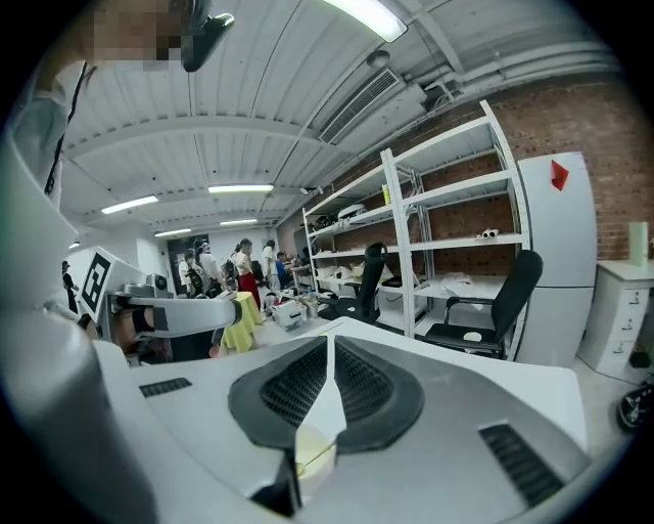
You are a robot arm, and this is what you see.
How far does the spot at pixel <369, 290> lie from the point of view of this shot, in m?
It's 1.334 metres away.
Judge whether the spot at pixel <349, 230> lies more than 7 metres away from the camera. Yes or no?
no
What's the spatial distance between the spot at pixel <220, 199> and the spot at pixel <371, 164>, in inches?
~149.2 inches
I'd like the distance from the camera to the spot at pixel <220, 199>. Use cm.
Roughly 346.1 centimetres from the viewpoint.
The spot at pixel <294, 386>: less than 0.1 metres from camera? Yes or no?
yes
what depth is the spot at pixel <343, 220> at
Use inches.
79.3 inches, roughly.
